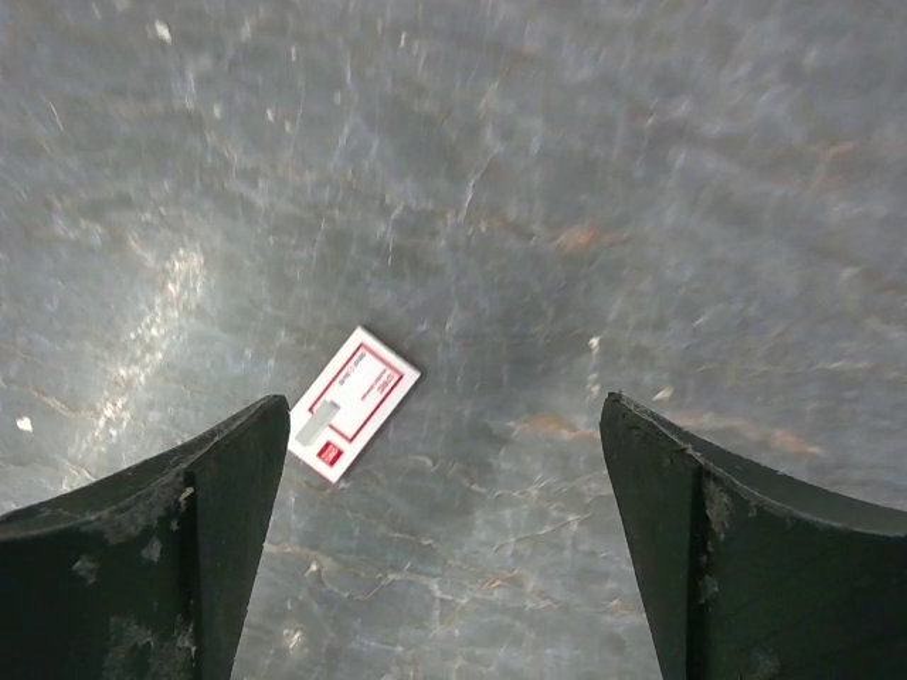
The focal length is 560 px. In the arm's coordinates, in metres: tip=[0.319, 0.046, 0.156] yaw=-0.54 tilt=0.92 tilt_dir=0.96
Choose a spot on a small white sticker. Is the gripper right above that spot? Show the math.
Small white sticker: pixel (363, 383)
Spot straight below the gripper: (417, 384)
Error right in the picture ≈ -0.027 m
Error up in the picture ≈ 0.001 m
Picture right, in the arm's axes = (cos(yaw), sin(yaw)) = (cos(-0.54), sin(-0.54)) = (0.858, -0.514)
Picture up, in the arm's axes = (-sin(yaw), cos(yaw)) = (0.514, 0.858)
Move = error right · picture right + error up · picture up = -0.027 · (0.858, -0.514) + 0.001 · (0.514, 0.858) = (-0.023, 0.015) m
Target = tip + move = (0.319, 0.046) + (-0.023, 0.015) = (0.296, 0.061) m
Length of the move = √((-0.023)² + 0.015²) = 0.027 m
Lined up (within 0.02 m)? 0.027 ≥ 0.02, so no
